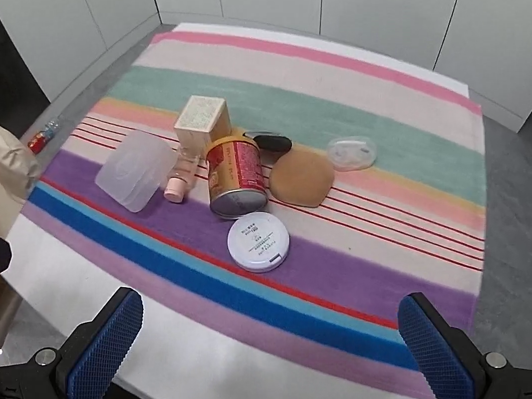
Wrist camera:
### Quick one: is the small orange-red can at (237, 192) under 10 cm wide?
Yes.

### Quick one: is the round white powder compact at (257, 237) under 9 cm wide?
Yes.

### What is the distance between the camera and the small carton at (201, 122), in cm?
Roughly 30.7 cm.

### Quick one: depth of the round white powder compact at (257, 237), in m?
Roughly 0.279 m.

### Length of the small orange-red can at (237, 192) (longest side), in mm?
Roughly 77 mm.

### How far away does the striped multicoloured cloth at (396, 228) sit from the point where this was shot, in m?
Roughly 0.293 m.

